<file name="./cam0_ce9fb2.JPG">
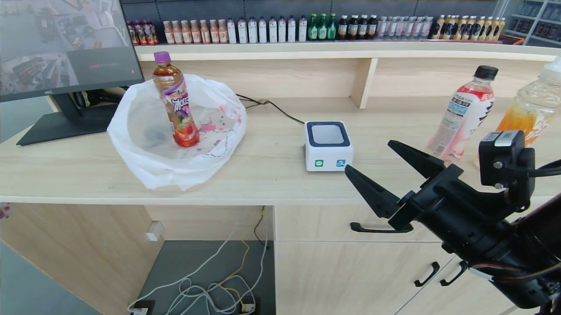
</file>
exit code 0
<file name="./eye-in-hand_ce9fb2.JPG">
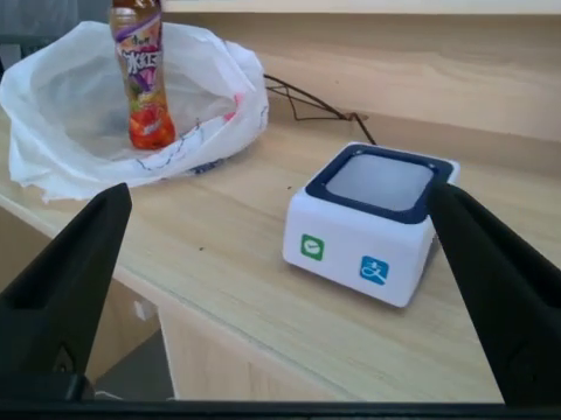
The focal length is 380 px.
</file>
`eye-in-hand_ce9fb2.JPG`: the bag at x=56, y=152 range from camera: 16.5 inches
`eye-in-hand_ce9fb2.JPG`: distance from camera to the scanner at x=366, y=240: 10.5 inches
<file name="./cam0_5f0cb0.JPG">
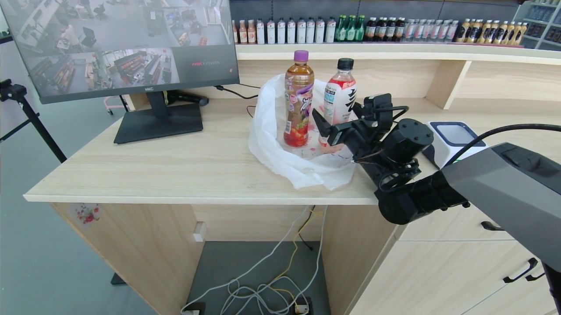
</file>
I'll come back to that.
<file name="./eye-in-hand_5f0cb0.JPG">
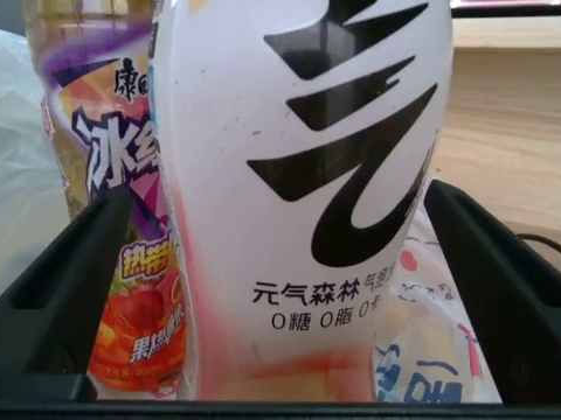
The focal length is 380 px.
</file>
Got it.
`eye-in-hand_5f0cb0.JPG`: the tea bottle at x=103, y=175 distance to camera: 5.5 inches
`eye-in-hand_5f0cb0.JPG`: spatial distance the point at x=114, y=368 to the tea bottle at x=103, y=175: 3.7 inches
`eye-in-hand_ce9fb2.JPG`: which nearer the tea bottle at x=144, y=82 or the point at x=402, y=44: the tea bottle at x=144, y=82
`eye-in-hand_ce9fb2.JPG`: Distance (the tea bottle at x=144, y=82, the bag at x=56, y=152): 5.8 inches
